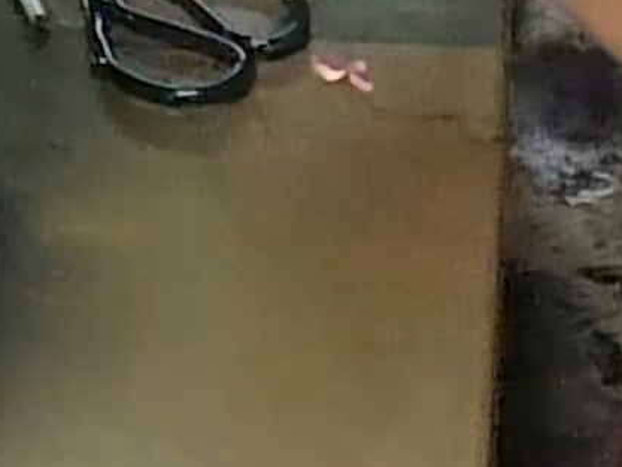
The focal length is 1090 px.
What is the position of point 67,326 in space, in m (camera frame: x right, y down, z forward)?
(-0.094, 0.036, 0.421)

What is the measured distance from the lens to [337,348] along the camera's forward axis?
1.376 ft

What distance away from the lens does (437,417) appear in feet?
1.290

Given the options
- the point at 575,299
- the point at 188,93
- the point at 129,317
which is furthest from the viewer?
the point at 575,299

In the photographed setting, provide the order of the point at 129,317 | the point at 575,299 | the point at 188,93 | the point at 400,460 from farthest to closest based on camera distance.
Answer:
the point at 575,299 > the point at 188,93 > the point at 129,317 > the point at 400,460

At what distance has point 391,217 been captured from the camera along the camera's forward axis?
0.456 metres

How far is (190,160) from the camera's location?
0.477 m

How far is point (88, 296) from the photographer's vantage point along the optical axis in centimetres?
43.1

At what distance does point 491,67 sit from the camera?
1.607 ft

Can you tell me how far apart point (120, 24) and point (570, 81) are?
0.258 m

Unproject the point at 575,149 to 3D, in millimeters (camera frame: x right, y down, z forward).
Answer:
(152, -49, 637)

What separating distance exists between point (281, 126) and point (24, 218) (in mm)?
120

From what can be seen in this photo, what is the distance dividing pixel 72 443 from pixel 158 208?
0.373ft

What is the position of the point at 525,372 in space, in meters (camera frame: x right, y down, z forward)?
(0.153, 0.099, 0.793)

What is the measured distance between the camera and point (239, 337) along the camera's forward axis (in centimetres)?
42.6

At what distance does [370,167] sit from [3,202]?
0.156m

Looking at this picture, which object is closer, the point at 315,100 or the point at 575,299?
the point at 315,100

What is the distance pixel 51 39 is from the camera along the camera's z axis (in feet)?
1.733

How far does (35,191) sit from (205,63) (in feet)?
0.339

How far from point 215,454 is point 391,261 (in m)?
0.109

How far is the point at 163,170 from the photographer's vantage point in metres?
0.471

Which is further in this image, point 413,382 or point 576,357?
point 576,357

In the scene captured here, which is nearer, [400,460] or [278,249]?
[400,460]
